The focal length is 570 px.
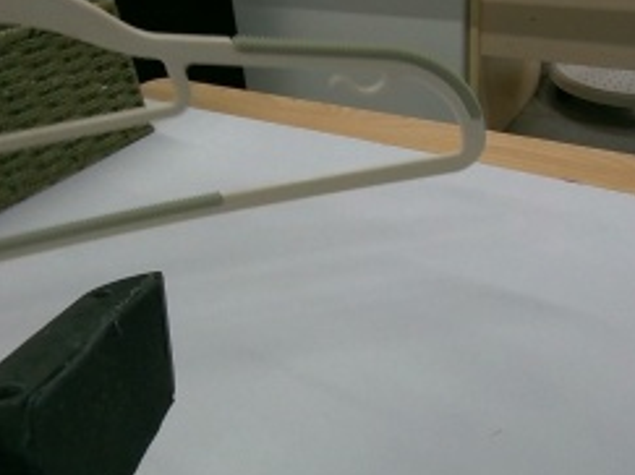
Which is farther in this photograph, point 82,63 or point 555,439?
point 82,63

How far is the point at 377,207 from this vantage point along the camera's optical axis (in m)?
0.399

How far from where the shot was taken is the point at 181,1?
4.480ft

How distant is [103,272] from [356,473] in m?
0.227

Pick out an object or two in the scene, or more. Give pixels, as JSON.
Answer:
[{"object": "hanger", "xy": [335, 58]}]

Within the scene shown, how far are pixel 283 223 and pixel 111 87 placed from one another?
0.751 feet

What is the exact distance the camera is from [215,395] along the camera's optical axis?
0.921ft

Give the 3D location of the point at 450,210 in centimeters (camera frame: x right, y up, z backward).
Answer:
(9.2, 1.9, -38.4)

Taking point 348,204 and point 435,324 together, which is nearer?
point 435,324

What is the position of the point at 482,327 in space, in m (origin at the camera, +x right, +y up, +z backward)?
(0.087, -0.047, -0.291)

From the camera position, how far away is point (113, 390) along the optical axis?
7.8cm

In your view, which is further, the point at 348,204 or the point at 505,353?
the point at 348,204

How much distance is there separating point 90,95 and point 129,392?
1.566ft

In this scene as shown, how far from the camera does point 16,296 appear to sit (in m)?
0.373

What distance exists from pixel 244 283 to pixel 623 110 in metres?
1.808

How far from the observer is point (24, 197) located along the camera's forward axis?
478mm

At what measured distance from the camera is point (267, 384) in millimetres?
281

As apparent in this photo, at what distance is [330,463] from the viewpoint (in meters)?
0.240
